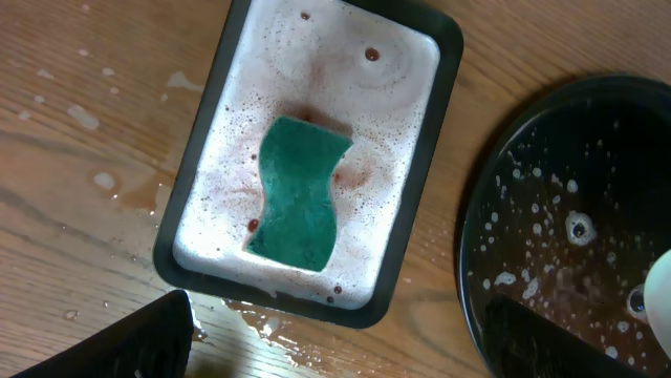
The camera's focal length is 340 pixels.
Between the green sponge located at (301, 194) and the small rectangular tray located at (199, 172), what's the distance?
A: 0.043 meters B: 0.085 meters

B

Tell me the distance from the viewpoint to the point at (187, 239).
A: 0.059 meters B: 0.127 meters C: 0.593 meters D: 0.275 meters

D

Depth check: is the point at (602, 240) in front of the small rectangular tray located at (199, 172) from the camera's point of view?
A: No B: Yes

A

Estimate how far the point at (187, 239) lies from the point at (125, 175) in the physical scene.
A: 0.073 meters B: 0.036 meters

A

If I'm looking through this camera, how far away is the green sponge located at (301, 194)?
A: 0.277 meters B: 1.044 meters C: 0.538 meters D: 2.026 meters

A

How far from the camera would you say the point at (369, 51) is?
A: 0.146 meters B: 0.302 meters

B

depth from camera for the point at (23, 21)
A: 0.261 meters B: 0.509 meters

A

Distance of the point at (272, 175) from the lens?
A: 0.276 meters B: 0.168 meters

A

